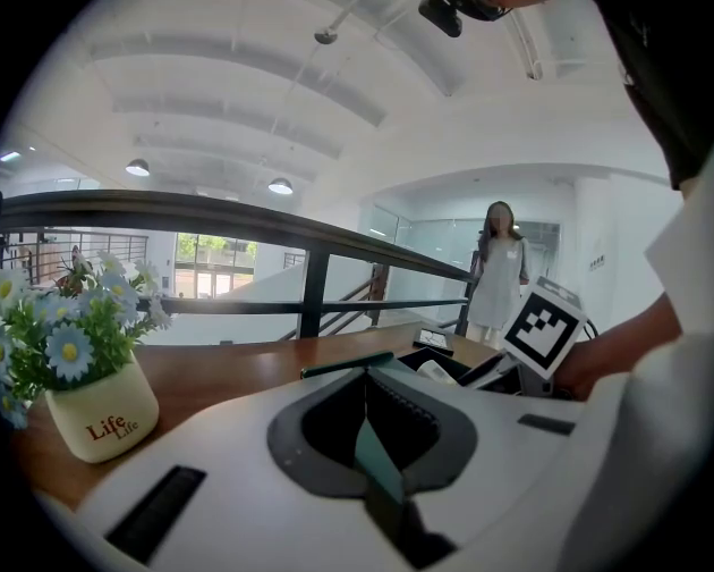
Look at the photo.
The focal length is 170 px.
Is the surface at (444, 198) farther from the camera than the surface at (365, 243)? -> Yes
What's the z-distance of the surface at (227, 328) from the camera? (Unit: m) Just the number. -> 1.48
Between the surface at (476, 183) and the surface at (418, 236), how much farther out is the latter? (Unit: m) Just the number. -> 1.73
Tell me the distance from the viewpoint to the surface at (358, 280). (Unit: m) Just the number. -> 2.47
